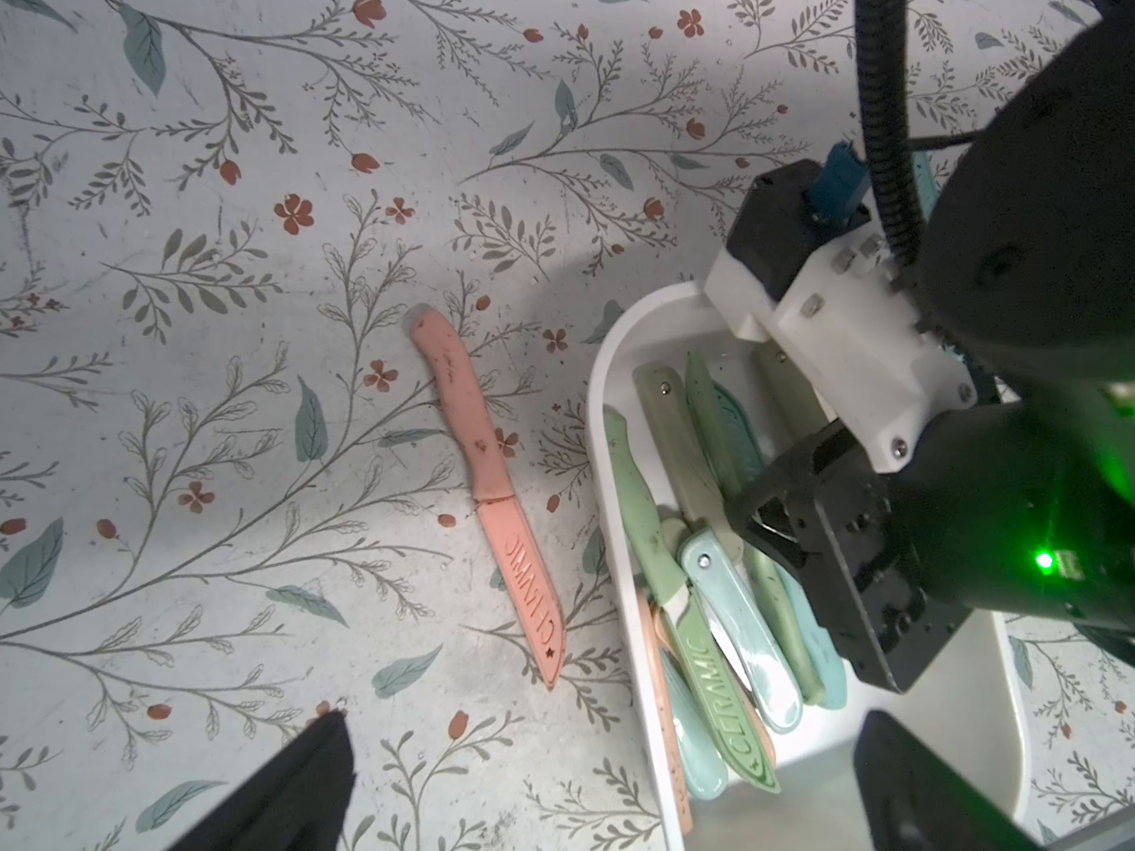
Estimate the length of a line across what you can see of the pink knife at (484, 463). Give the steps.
True size ≈ 16.7 cm
Edge pixels: (424, 305), (562, 667)
Size in the image = √((562 − 424)² + (667 − 305)²) = 387 px
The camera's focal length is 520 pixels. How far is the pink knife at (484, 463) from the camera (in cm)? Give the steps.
Depth = focal length × true size ÷ size in the image = 520 × 16.7 ÷ 387 = 22.4 cm
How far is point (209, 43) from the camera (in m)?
0.235
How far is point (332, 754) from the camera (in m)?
0.088
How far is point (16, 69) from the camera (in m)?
0.216
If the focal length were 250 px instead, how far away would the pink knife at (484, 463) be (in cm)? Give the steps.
Depth = focal length × true size ÷ size in the image = 250 × 16.7 ÷ 387 = 10.8 cm
